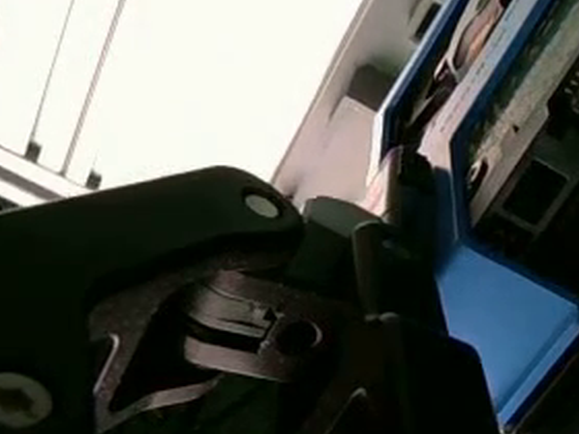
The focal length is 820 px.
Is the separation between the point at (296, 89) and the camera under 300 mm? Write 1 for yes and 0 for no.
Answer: 0
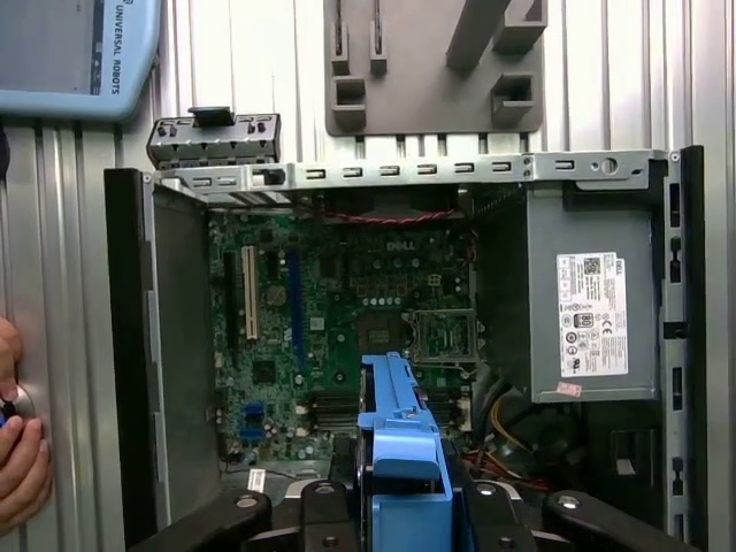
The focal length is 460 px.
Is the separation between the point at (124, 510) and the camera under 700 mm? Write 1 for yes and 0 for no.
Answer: 1
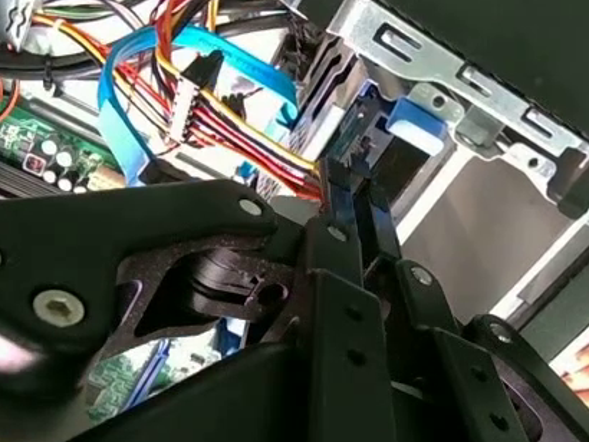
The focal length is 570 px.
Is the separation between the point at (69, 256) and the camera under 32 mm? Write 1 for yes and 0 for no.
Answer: 0
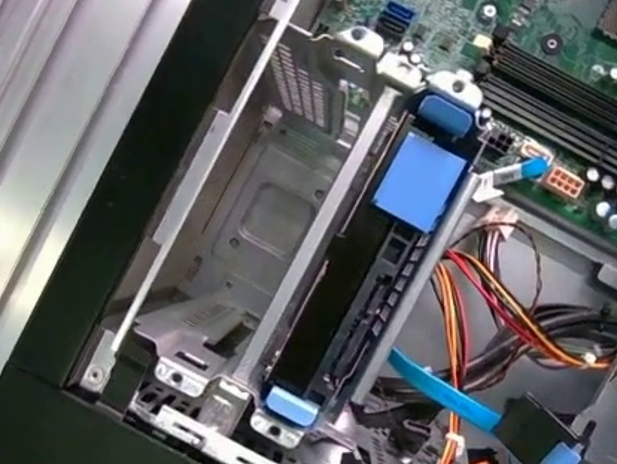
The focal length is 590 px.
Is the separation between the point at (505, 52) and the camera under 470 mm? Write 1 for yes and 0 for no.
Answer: 1
